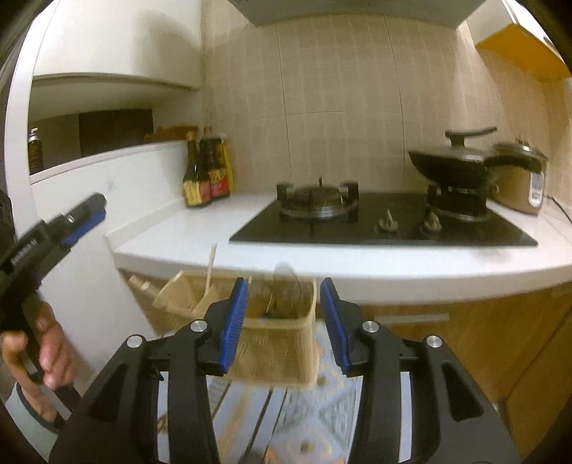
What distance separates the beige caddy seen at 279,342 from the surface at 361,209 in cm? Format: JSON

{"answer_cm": 43.2}

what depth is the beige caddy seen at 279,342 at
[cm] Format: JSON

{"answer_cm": 19.1}

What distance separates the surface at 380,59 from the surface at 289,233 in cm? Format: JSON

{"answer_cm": 75.1}

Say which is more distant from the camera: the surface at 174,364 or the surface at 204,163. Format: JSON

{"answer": "surface at 204,163"}

